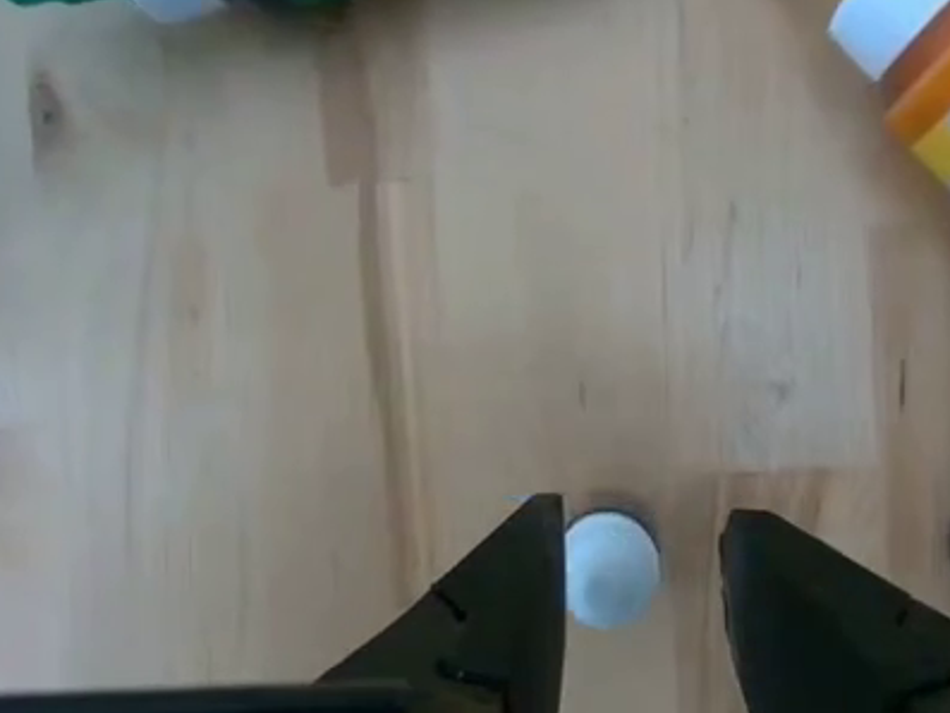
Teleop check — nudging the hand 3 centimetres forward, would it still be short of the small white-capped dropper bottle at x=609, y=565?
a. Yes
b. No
b.
